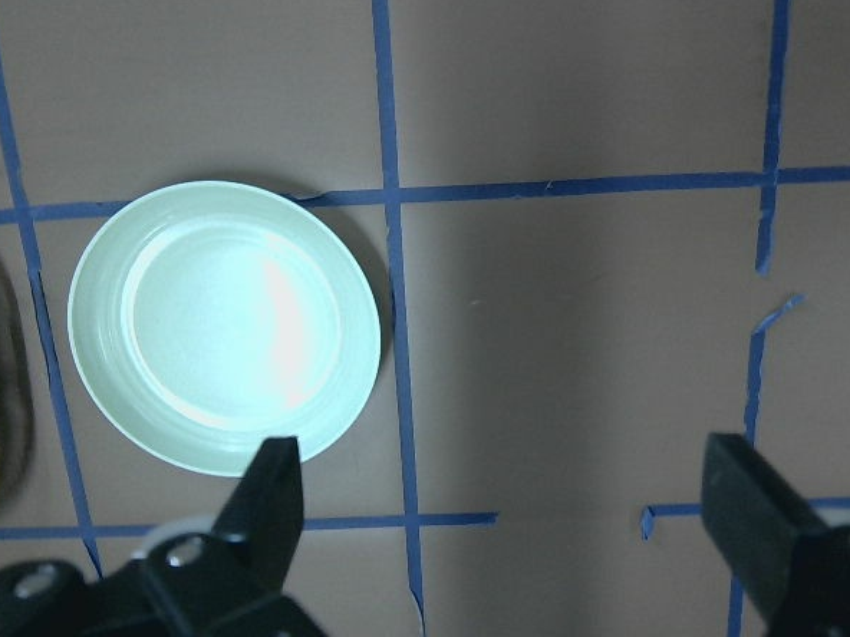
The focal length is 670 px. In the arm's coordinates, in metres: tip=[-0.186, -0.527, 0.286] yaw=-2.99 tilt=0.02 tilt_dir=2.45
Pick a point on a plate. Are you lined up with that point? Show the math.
Plate: at (226, 327)
Going straight down, the gripper lands at: (474, 255)
Gap right in the picture ≈ -0.165 m
Gap up in the picture ≈ -0.046 m
Picture right, in the arm's axes = (cos(yaw), sin(yaw)) = (cos(-2.99), sin(-2.99)) = (-0.989, -0.151)
Picture up, in the arm's axes = (-sin(yaw), cos(yaw)) = (0.151, -0.989)
Move = gap right × picture right + gap up × picture up = -0.165 × (-0.989, -0.151) + (-0.046) × (0.151, -0.989) = (0.156, 0.070) m
Goal = tip + move = (-0.186, -0.527) + (0.156, 0.070) = (-0.030, -0.457) m
Length of the move = √(0.156² + 0.070²) = 0.171 m
Lined up (within 0.02 m)? 0.171 ≥ 0.02, so no
